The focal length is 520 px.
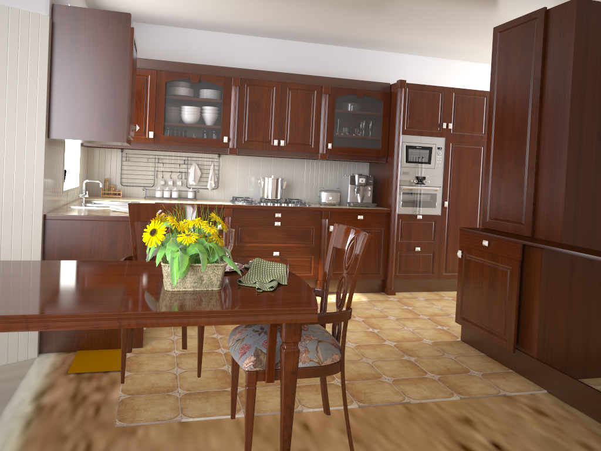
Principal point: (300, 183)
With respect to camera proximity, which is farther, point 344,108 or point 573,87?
point 344,108

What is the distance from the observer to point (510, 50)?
3.43 metres

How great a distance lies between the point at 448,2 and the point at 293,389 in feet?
10.7

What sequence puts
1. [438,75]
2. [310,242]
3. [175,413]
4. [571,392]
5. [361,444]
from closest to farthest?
[361,444] < [175,413] < [571,392] < [310,242] < [438,75]

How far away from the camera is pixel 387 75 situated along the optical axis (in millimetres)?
5533

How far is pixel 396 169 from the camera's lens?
489 centimetres

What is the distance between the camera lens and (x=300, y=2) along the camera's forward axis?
13.2 ft

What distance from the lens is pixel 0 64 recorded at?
2769 millimetres

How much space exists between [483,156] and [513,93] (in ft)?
6.31

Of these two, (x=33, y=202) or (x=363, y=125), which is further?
(x=363, y=125)

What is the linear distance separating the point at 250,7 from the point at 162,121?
1223 millimetres

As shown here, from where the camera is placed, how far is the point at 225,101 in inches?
182

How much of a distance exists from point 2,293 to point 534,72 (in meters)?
3.04

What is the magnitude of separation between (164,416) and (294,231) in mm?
2527

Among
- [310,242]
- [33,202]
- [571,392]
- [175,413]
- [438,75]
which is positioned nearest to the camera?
[175,413]

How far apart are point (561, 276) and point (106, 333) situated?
270 centimetres

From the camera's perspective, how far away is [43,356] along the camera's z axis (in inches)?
119

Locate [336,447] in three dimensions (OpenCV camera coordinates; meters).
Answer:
(0.15, 1.10, 2.17)

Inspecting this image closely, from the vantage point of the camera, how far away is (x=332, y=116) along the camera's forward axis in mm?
4903

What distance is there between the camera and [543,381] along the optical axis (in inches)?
113

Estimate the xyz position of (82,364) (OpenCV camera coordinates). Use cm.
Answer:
(-121, 101, 289)

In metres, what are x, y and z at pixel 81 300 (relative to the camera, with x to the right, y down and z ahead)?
(-0.60, 0.32, 1.42)

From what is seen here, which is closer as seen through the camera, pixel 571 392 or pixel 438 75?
pixel 571 392
